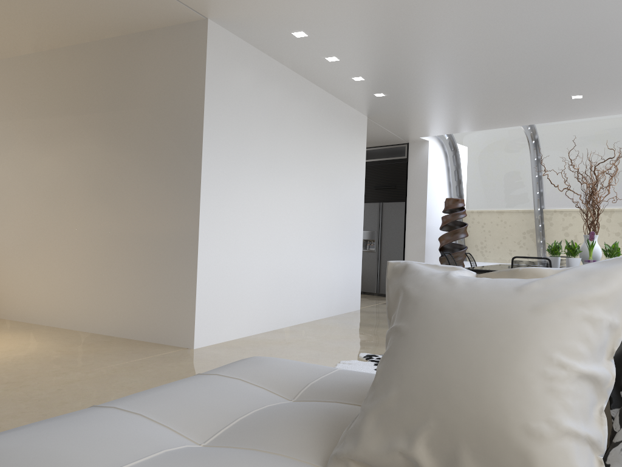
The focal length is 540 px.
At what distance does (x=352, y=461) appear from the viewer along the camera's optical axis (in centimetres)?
110

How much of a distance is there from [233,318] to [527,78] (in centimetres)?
416

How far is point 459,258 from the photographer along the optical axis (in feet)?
29.5

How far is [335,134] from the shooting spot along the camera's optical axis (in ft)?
23.4

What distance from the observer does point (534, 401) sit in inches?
35.9

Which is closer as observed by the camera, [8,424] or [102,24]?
[8,424]

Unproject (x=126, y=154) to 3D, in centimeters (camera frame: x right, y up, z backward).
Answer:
(-176, 76, -514)

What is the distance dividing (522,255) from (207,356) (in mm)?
7324

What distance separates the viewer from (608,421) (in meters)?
1.11

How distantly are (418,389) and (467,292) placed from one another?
0.23 meters

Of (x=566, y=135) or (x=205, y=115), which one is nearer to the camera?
(x=205, y=115)

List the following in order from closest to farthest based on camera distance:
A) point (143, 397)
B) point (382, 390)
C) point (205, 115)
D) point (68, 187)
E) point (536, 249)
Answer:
point (382, 390) → point (143, 397) → point (205, 115) → point (68, 187) → point (536, 249)

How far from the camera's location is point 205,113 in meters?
4.74

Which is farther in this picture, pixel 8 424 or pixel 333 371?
pixel 8 424

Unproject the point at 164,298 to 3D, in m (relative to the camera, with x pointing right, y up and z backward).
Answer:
(-1.32, -0.59, -4.86)

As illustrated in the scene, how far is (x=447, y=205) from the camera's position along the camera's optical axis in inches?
360

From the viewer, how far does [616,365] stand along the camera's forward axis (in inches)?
41.6

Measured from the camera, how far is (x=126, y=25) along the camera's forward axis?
498 centimetres

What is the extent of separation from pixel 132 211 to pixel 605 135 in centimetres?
745

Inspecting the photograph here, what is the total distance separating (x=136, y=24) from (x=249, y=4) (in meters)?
1.20

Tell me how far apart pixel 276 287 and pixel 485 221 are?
5784mm

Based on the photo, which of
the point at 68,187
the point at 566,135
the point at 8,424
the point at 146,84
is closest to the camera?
the point at 8,424

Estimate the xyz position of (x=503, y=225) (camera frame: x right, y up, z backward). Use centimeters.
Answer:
(360, 14, -1005)
